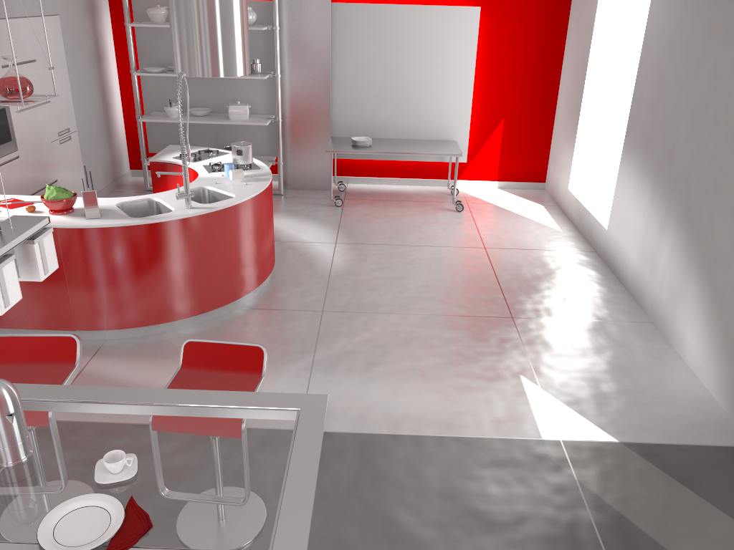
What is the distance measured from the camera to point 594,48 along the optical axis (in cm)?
673

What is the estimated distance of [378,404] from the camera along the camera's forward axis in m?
3.91

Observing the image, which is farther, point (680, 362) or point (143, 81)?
point (143, 81)

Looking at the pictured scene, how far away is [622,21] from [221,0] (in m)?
4.16

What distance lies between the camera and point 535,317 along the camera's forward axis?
5.03m

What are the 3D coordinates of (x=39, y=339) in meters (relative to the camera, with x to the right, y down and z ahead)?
(-1.49, 0.30, 2.90)

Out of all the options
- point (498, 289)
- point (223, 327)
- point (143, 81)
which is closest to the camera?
point (223, 327)

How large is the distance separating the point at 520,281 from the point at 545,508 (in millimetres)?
2782

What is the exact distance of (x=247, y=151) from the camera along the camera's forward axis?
18.0ft

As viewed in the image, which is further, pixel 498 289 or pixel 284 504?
pixel 498 289

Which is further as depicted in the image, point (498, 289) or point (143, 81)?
point (143, 81)

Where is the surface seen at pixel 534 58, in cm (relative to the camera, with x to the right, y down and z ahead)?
(203, -264, 773)

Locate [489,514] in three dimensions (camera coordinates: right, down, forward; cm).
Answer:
(60, 117, 311)

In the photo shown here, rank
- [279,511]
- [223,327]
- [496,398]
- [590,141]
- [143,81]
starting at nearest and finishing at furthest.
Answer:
[279,511]
[496,398]
[223,327]
[590,141]
[143,81]

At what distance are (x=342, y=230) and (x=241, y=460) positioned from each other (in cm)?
491

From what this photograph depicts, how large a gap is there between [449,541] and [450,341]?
1.86 m

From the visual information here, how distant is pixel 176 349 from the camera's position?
444 cm

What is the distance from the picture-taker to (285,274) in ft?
18.6

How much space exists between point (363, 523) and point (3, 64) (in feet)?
16.5

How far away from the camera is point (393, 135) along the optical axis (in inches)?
309

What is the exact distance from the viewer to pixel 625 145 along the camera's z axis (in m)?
5.69

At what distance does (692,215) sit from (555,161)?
143 inches

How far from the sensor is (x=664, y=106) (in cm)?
494
